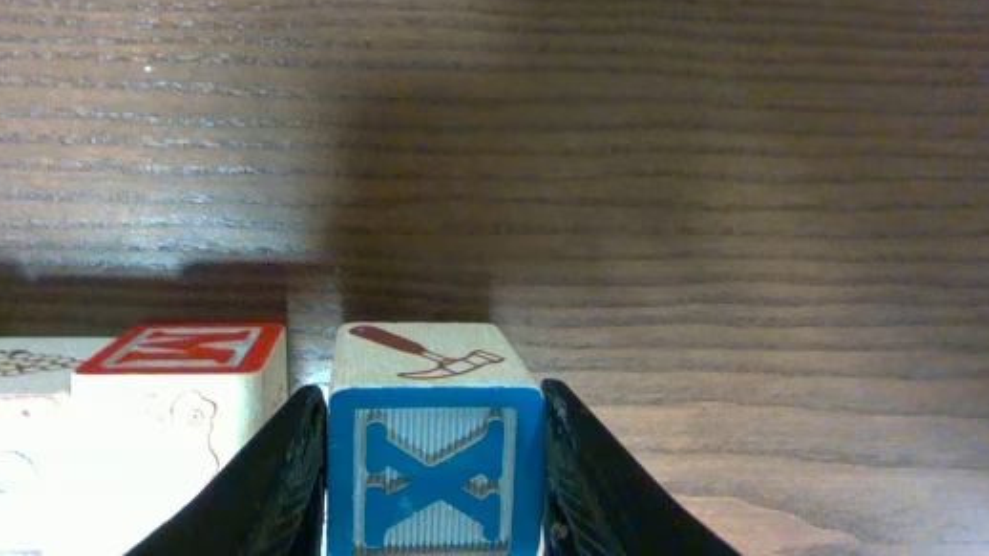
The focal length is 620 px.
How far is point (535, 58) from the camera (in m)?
0.126
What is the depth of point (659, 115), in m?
0.129
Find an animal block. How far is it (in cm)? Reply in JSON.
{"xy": [438, 430], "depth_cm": 8.1}
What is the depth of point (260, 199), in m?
0.125
